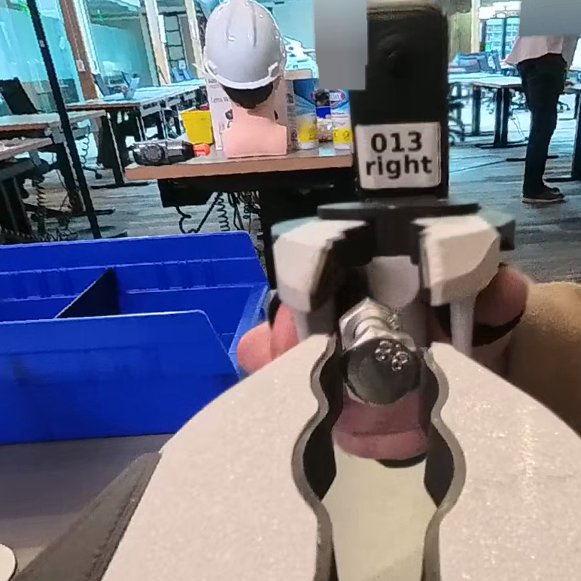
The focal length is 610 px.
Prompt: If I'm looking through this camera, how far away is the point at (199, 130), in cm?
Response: About 225.5 centimeters

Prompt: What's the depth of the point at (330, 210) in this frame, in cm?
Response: About 26.6 centimeters

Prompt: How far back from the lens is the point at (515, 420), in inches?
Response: About 3.7 inches

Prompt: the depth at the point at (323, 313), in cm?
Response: About 22.2 centimeters

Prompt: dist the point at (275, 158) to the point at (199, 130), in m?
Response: About 0.580 meters

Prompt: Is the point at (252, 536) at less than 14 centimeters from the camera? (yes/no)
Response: Yes

